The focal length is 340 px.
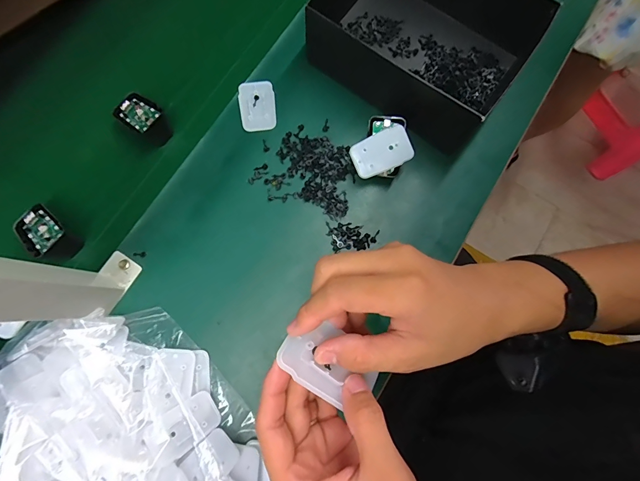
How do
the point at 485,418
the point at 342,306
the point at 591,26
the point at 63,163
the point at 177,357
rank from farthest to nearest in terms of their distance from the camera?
the point at 591,26 → the point at 63,163 → the point at 177,357 → the point at 485,418 → the point at 342,306

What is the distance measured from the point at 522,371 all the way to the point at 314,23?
1.323 feet

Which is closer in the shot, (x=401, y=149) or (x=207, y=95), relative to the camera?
(x=401, y=149)

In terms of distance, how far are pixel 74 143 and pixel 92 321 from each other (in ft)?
0.763

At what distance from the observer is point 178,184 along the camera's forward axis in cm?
40.9

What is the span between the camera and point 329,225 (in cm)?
41.2

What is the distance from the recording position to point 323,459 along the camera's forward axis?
22.0 centimetres

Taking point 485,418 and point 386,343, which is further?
point 485,418

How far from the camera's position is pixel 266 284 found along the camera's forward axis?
0.401 m

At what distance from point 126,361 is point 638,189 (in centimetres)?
164.9

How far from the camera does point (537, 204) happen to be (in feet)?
3.959

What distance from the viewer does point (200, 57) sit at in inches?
18.19

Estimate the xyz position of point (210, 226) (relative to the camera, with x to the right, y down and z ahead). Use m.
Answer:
(-0.130, -0.017, 0.404)

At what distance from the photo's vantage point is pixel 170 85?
454 millimetres

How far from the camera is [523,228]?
118.9 centimetres

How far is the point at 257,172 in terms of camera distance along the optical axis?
419 millimetres

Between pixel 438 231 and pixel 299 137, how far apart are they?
0.211 m

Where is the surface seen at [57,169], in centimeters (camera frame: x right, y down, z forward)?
(-32.4, -8.7, 42.1)

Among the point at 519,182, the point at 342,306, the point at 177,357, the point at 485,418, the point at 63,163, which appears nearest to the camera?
the point at 342,306

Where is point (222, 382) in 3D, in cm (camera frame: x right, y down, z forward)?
(-10.7, 15.6, 37.4)

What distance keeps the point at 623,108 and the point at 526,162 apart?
718 millimetres

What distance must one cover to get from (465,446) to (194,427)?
0.891ft

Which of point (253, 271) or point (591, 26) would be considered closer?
point (253, 271)
